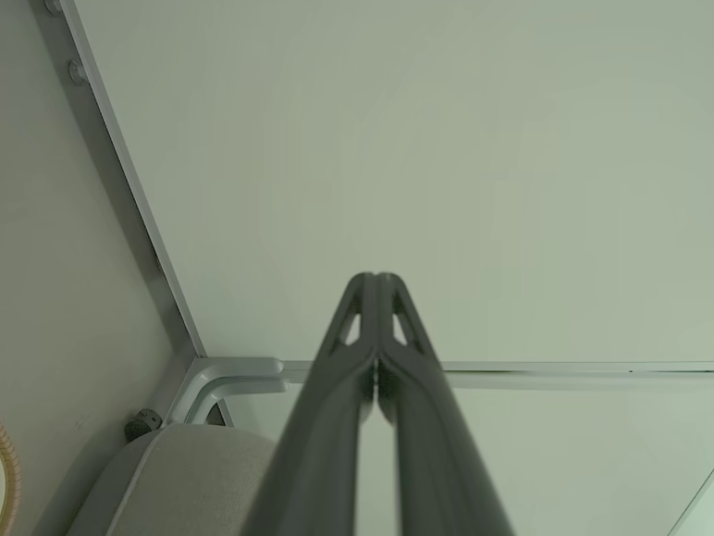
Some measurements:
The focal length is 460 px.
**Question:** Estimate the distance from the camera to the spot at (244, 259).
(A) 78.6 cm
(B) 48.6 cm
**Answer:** A

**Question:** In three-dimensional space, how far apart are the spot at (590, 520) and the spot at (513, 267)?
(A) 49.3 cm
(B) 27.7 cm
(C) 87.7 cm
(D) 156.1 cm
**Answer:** C

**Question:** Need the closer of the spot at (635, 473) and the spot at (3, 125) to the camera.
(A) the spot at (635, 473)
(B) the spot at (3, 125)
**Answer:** B

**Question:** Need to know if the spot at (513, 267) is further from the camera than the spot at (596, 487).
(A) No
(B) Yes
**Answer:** A

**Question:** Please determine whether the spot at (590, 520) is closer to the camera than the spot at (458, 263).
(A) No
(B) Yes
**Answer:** A

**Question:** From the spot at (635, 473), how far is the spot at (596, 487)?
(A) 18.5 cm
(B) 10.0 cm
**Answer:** B

